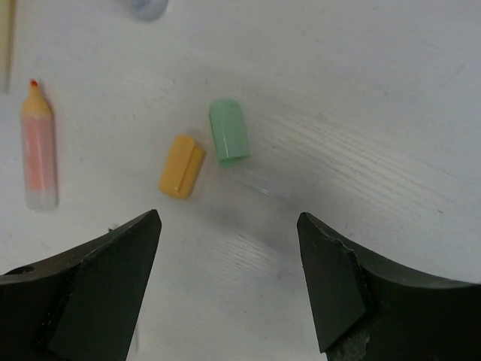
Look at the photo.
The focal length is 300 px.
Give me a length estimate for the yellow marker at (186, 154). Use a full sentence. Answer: The object referred to as the yellow marker at (186, 154) is roughly 4.3 cm long.
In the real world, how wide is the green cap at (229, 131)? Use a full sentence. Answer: The green cap at (229, 131) measures 2.3 cm across.
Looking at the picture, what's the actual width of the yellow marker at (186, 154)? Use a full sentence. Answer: From the image, the width of the yellow marker at (186, 154) is estimated at 2.3 cm.
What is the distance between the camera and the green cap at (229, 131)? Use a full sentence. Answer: The photo places the green cap at (229, 131) at a depth of 19.4 cm.
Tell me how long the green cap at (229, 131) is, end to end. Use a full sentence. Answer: Lengthwise, the green cap at (229, 131) comes in at around 4.4 cm.
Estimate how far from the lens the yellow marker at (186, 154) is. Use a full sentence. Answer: As far as I can tell, the yellow marker at (186, 154) is 20.2 cm from the camera.
